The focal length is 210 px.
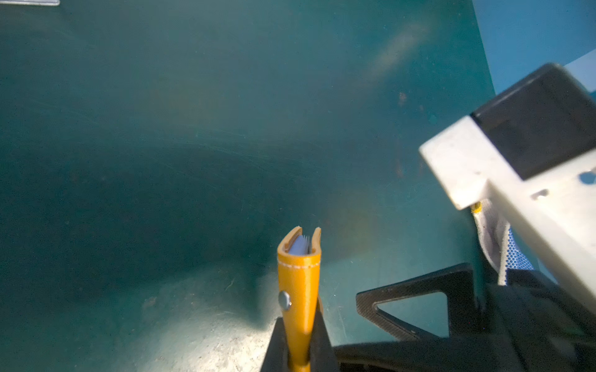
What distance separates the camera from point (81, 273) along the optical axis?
13.8cm

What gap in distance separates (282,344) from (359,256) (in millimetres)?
175

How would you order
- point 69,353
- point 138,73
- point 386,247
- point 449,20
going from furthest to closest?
point 449,20, point 386,247, point 138,73, point 69,353

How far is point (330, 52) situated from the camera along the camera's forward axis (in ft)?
0.840

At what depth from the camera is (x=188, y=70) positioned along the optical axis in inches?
7.25

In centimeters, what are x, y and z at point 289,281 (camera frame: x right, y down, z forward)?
(-0.2, 2.8, 8.3)

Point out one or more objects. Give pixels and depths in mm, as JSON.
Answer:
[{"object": "card holder", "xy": [298, 283], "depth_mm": 81}]

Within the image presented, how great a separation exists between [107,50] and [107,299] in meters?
0.174

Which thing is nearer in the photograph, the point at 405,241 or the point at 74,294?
the point at 74,294

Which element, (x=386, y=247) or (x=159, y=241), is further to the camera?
(x=386, y=247)

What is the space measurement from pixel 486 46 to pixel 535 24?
0.221 ft

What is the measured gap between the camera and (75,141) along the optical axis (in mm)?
146

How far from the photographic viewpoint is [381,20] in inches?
12.03

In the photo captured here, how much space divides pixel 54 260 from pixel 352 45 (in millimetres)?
355

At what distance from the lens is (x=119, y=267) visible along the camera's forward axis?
0.481 feet

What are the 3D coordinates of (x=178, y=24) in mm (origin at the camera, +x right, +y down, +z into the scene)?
(-103, -152, 186)

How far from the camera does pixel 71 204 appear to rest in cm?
14.1

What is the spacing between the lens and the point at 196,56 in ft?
0.619
